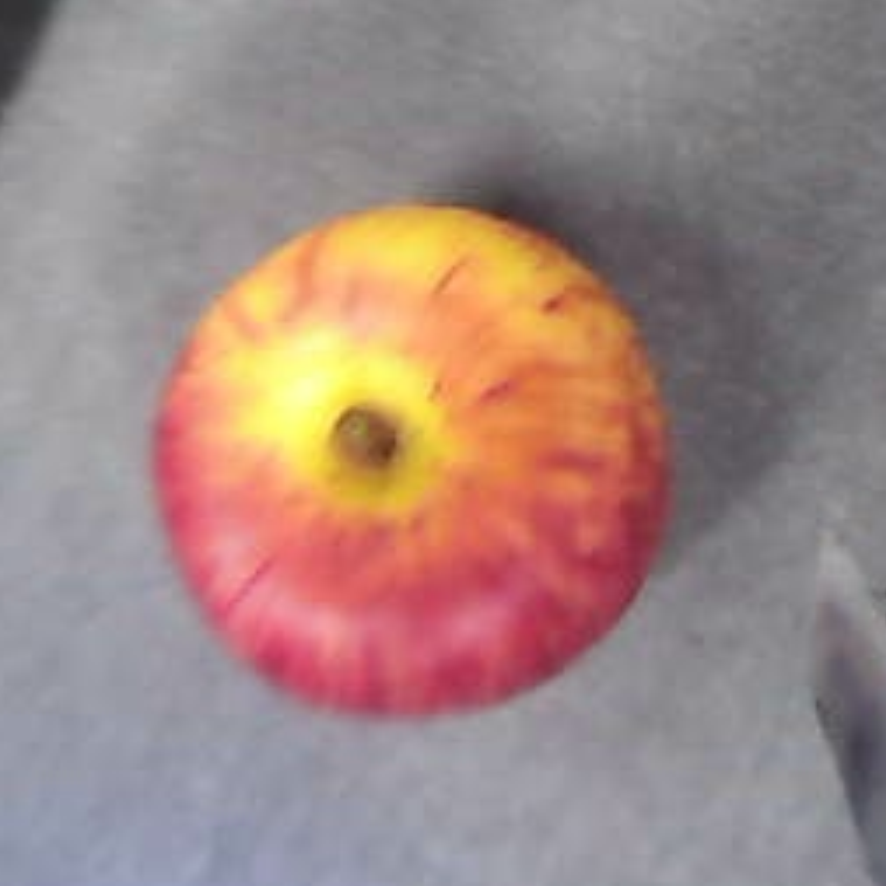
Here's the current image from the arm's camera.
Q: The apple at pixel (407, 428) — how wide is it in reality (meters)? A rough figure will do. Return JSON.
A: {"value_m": 0.07}
